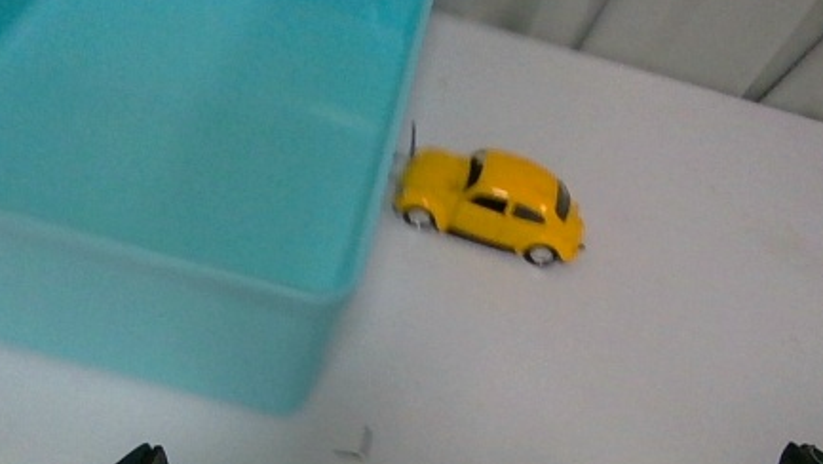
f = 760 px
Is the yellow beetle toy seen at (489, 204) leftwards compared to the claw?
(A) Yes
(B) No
(B)
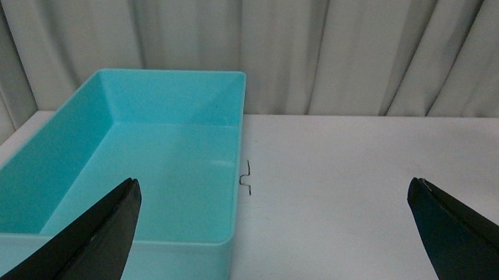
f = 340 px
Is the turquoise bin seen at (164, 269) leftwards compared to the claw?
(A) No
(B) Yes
(B)
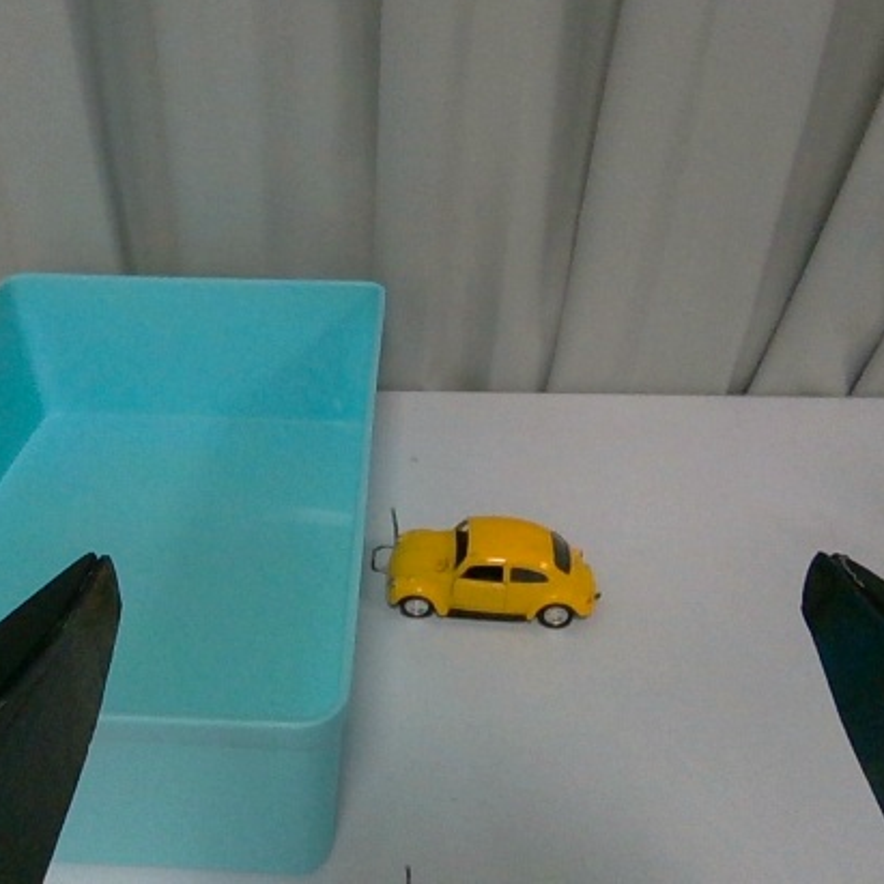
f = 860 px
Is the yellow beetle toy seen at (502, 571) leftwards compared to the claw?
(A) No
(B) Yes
(A)
